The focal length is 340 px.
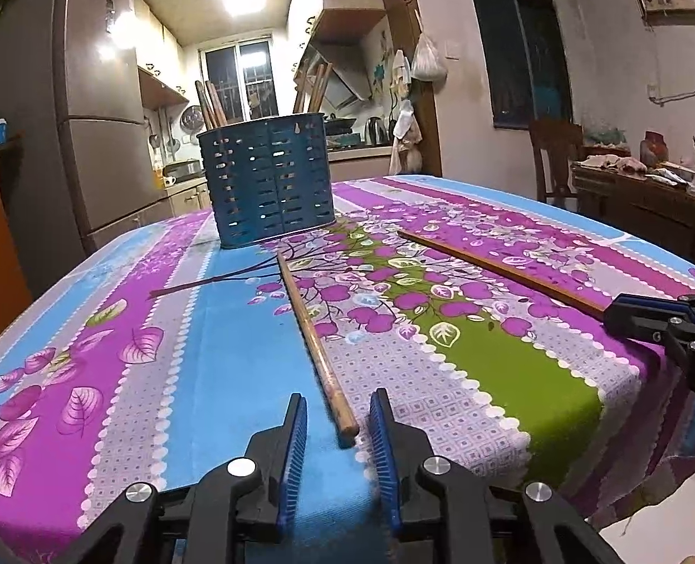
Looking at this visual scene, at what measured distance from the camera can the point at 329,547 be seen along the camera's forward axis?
8.9 cm

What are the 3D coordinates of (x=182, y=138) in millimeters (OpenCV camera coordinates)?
(-1692, -1539, 3078)

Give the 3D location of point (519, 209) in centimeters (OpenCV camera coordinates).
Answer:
(23.9, -10.5, 43.0)

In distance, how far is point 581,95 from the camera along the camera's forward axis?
167.8cm

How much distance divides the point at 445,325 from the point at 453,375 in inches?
1.69

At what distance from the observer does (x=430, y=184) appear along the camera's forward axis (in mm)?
678

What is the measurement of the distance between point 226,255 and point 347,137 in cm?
214.7

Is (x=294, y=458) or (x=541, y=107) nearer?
(x=294, y=458)

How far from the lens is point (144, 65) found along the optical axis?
1638 millimetres

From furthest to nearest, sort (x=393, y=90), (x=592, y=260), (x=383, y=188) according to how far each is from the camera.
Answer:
(x=393, y=90) → (x=383, y=188) → (x=592, y=260)

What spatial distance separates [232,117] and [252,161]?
3.548 m

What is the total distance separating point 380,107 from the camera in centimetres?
210.8

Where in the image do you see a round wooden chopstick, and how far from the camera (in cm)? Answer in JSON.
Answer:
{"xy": [313, 334], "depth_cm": 18.1}

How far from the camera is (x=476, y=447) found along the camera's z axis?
0.105 meters

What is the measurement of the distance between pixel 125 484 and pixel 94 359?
0.428ft

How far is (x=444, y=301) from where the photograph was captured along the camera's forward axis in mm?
208

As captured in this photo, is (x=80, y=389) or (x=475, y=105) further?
(x=475, y=105)

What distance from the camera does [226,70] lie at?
3.049 m
